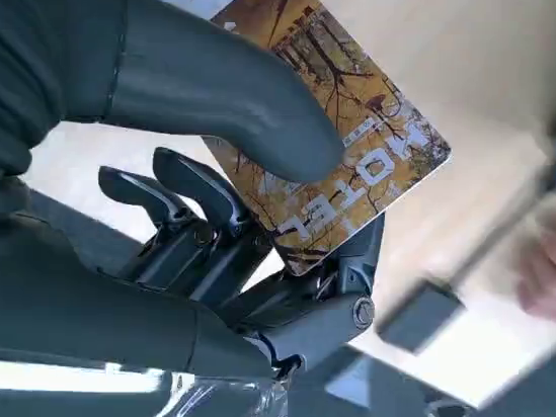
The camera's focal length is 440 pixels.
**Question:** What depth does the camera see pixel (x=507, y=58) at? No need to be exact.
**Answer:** Around 29 cm.

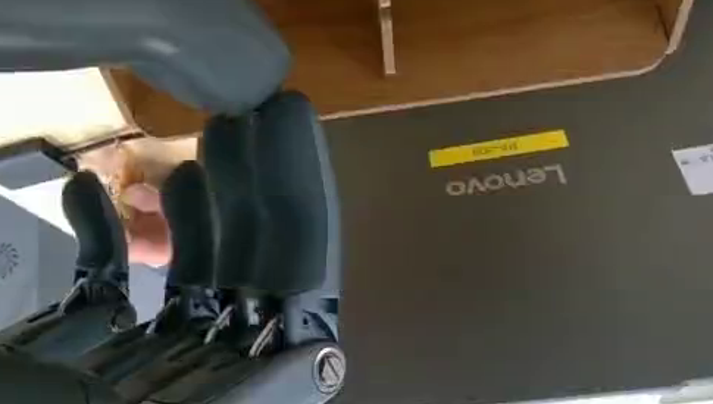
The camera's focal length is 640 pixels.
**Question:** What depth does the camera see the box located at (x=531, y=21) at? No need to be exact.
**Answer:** Around 25 cm.

